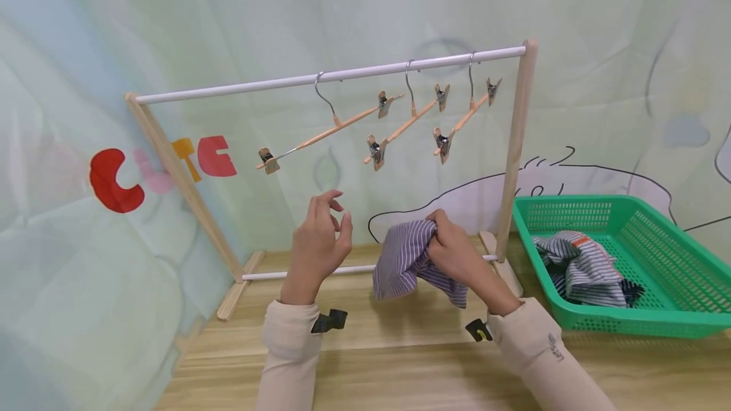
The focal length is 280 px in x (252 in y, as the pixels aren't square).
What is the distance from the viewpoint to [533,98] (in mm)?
545

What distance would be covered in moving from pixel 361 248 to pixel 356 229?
6.6 cm

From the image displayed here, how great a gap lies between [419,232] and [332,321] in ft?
0.604

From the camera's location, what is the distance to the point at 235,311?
0.570 m

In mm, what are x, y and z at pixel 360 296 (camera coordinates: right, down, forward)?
(-34, 212, 585)

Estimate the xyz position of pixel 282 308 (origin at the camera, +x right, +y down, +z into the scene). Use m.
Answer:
(-0.115, 0.138, 0.340)

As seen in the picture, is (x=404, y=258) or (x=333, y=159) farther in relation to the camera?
(x=333, y=159)

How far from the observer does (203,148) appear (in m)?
0.577

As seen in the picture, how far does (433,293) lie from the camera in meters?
0.562

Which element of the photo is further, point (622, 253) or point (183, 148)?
point (622, 253)

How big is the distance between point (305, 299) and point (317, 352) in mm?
75

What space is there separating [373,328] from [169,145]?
0.501 meters

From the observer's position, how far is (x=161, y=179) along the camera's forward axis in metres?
0.479

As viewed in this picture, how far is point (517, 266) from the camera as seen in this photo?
61.0 cm

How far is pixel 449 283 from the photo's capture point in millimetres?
452

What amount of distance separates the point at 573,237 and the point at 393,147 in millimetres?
376

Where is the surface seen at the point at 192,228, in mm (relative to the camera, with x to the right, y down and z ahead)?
(-351, 49, 531)

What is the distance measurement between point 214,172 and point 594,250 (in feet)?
2.400

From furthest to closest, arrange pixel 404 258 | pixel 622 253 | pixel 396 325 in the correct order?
1. pixel 622 253
2. pixel 396 325
3. pixel 404 258

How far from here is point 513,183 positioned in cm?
49.6

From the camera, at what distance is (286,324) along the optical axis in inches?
12.96

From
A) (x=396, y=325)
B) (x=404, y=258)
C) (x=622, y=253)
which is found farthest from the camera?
(x=622, y=253)

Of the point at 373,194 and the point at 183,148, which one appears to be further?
the point at 373,194
